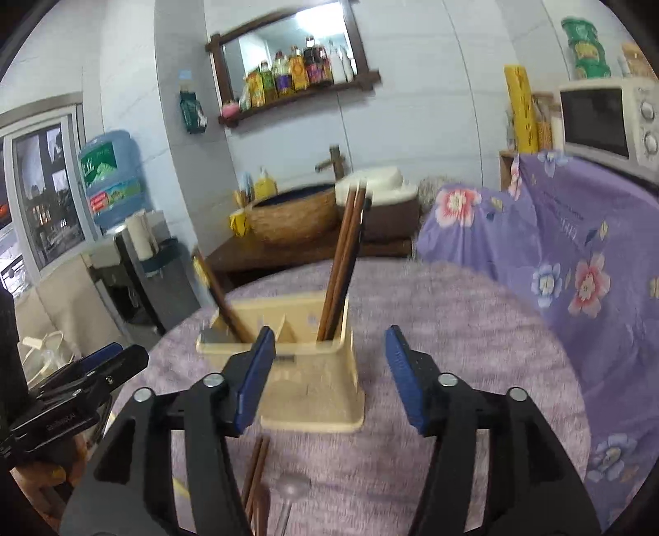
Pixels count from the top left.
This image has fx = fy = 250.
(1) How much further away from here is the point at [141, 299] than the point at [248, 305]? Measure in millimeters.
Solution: Roughly 529 mm.
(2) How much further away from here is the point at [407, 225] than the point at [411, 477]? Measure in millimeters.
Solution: Roughly 498 mm.
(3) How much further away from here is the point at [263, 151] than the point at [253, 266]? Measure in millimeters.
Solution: Roughly 270 mm.
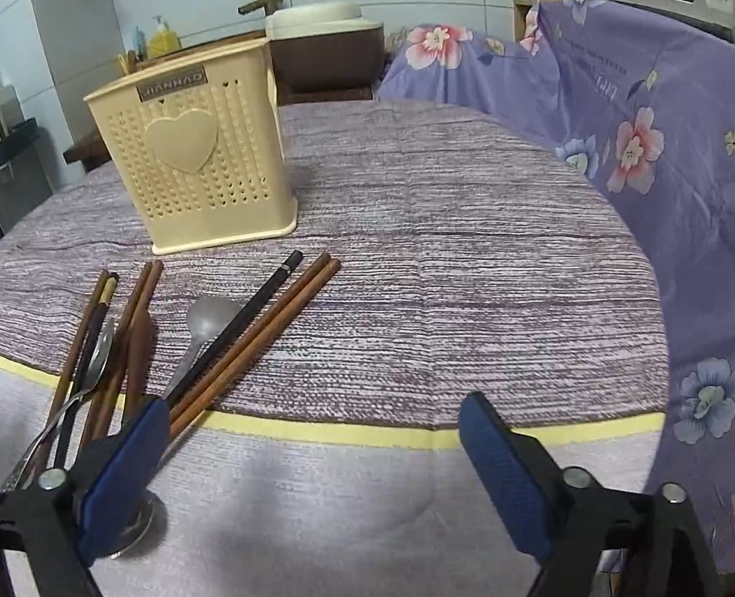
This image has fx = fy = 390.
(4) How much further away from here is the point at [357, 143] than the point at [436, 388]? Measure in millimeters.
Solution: Roughly 254 mm.
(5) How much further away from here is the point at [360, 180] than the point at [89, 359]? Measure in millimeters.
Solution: Roughly 156 mm.
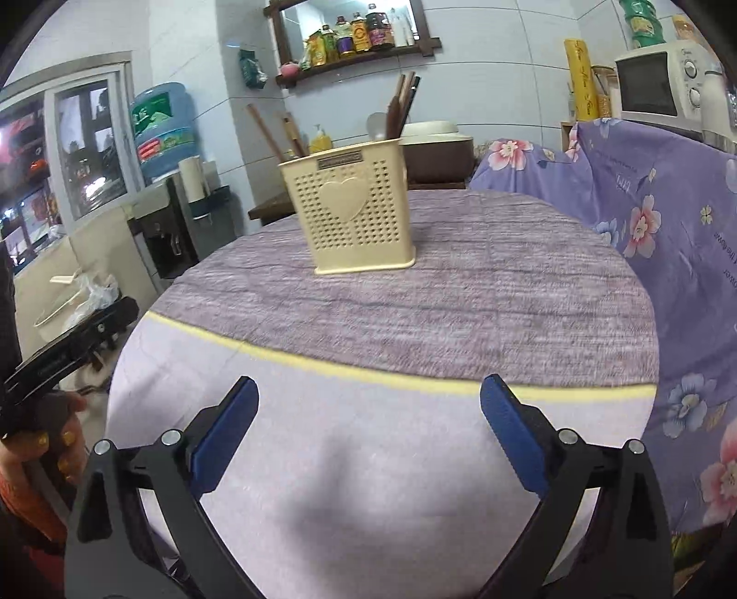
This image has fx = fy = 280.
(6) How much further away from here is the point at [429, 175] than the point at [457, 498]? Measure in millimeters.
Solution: Roughly 641 mm.
